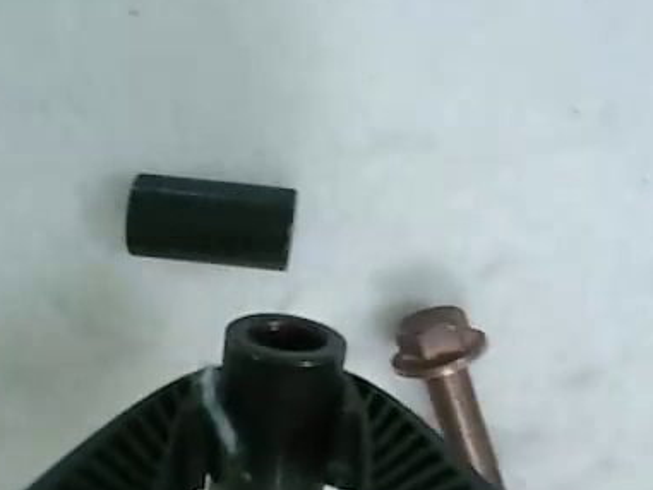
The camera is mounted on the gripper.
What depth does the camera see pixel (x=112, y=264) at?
6.7 in, roughly.
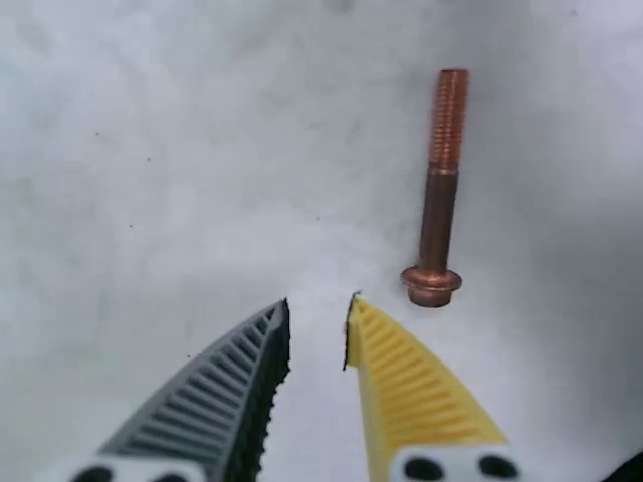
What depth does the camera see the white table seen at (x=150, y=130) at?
6.7 in, roughly.
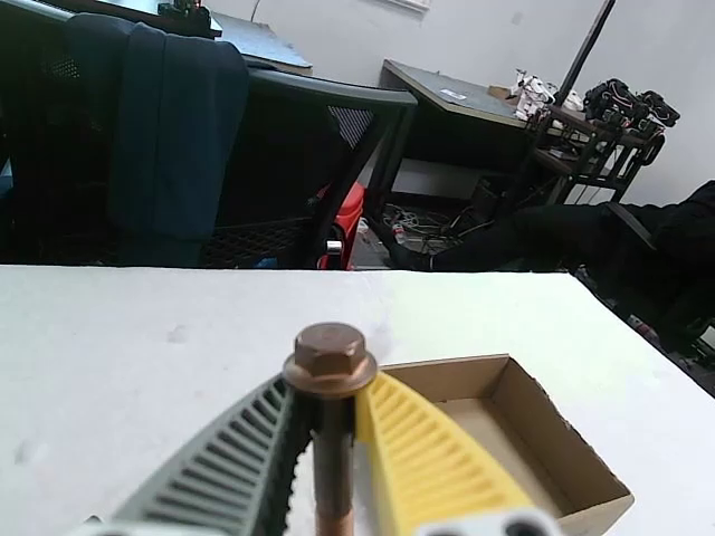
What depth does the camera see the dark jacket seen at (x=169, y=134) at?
19.9 in, roughly.
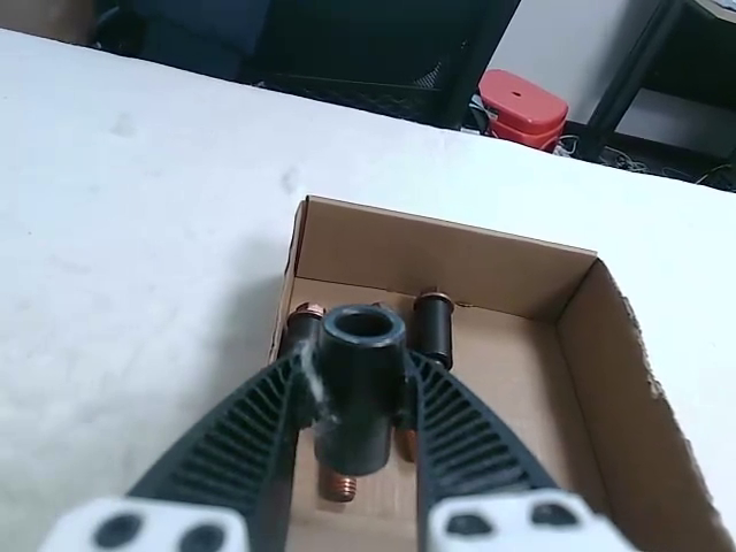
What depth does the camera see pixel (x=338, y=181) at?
14.3 in, roughly.
